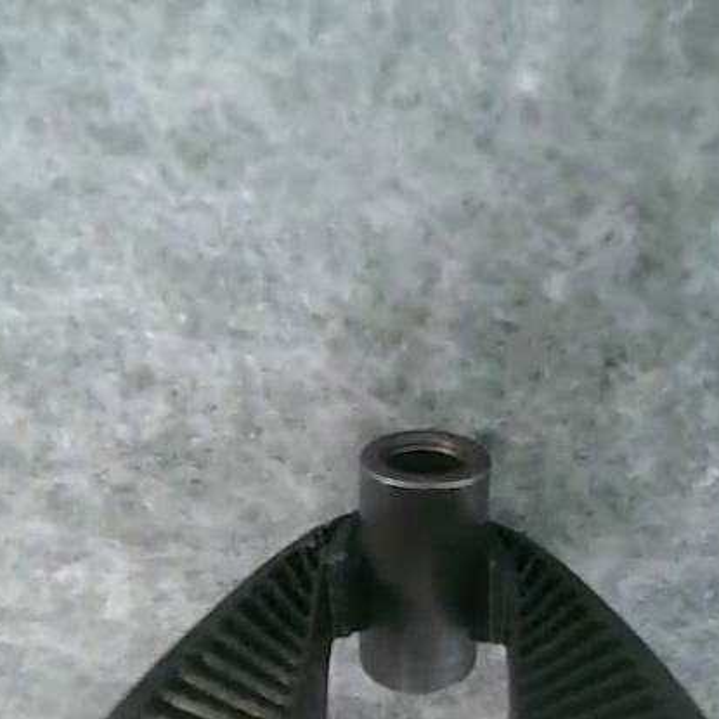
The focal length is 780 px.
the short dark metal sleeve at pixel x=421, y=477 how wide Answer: approximately 1.7 cm
